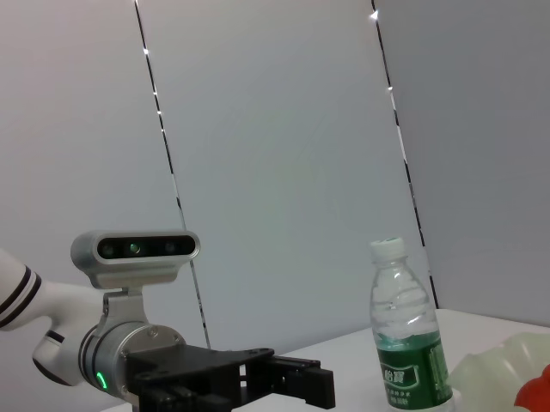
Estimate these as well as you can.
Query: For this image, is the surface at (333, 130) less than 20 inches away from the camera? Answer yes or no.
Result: No.
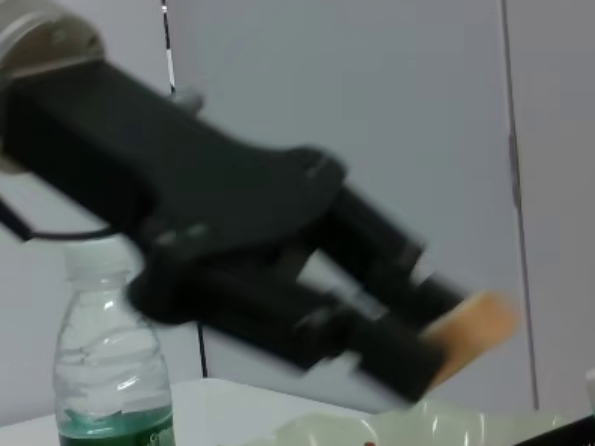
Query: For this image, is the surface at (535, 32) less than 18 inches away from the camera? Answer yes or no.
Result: No.
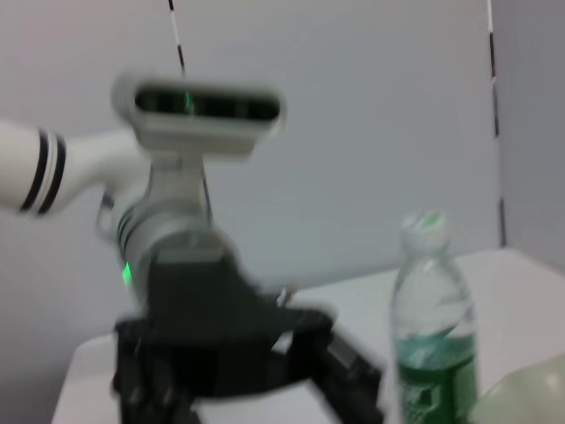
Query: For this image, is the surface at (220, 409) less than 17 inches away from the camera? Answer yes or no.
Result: No.
